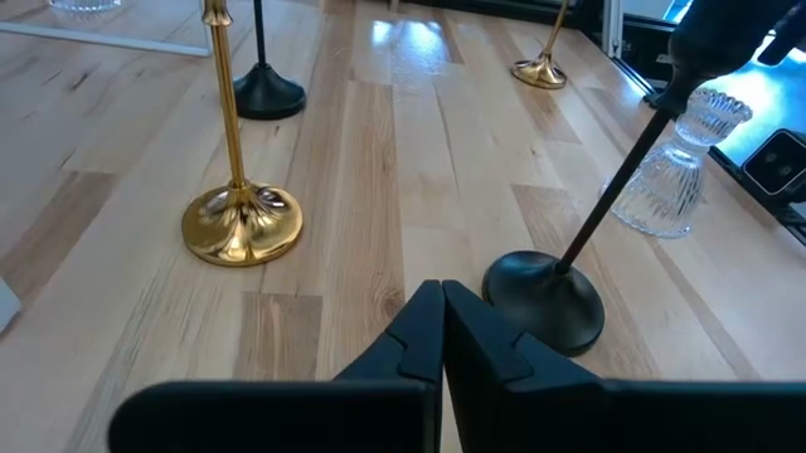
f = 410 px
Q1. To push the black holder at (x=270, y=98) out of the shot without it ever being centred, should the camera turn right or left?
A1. Right

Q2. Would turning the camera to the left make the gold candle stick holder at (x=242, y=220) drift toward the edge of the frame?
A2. No

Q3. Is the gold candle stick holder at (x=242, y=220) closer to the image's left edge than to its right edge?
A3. Yes

